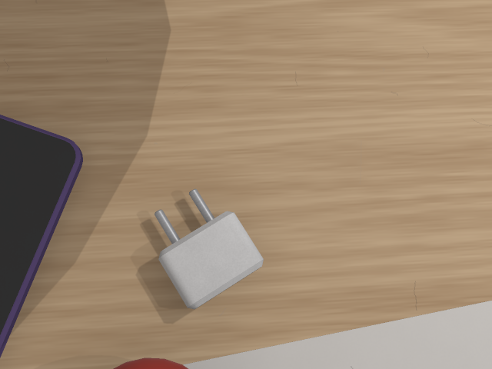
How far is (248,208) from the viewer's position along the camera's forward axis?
10.74 inches

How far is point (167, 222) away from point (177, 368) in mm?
68

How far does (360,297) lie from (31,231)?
0.159m

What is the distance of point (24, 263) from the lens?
0.252m

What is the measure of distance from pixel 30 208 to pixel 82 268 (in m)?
0.037

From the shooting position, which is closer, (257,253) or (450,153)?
(257,253)

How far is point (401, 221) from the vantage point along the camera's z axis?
0.276 meters

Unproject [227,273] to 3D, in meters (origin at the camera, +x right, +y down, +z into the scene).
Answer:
(-0.008, 0.040, 0.248)

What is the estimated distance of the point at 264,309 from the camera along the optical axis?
263 mm

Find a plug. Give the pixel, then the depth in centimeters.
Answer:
[207, 255], 24.9 centimeters

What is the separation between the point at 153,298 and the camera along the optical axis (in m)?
0.261

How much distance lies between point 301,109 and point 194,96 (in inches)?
2.19

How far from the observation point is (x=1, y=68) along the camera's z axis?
28.0 cm

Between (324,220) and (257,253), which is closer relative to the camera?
(257,253)

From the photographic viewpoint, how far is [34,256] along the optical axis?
0.253 meters

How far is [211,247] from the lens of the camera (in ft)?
0.820

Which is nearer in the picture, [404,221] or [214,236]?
[214,236]

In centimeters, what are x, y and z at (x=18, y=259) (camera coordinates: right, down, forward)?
(-10.5, 3.4, 25.2)
